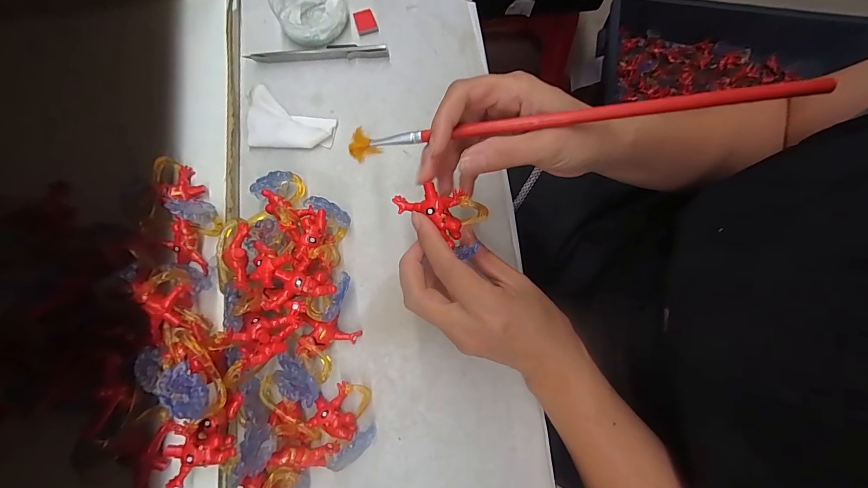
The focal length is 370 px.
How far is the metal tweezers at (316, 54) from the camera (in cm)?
34.2
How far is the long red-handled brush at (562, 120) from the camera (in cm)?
21.1
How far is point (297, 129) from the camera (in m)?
0.328
